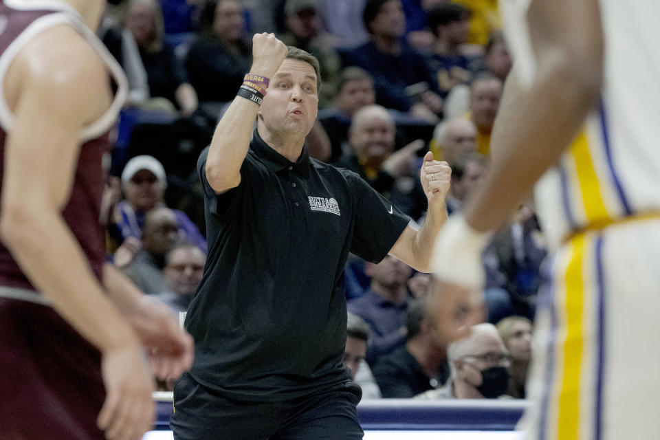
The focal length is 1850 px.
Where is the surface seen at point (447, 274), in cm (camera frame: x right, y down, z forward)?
(23, 11, 358)

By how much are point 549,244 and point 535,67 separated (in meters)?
0.55

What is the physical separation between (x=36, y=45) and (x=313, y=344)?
3372mm

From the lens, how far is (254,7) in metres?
18.3

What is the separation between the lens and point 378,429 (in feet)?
30.5

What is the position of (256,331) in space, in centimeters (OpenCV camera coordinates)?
(-27, 41, 670)

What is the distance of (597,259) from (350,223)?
425 centimetres

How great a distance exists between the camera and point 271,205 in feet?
23.2

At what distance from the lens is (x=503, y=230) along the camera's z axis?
13.6 m

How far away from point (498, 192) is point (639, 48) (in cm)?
36

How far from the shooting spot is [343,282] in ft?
24.1

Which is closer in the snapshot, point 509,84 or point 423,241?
point 509,84

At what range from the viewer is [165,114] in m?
15.6

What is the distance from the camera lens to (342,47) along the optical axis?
18500 mm

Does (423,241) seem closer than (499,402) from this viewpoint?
Yes

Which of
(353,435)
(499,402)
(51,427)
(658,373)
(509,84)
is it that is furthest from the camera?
(499,402)

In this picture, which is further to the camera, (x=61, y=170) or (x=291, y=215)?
(x=291, y=215)

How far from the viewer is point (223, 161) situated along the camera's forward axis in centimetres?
670

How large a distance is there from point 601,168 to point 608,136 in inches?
2.4

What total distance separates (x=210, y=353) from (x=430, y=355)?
472 centimetres

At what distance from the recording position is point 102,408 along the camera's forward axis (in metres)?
4.01

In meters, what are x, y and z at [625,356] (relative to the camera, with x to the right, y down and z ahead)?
(0.51, 0.24, 3.20)

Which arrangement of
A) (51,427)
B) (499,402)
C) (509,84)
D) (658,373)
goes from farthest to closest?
(499,402) → (509,84) → (51,427) → (658,373)
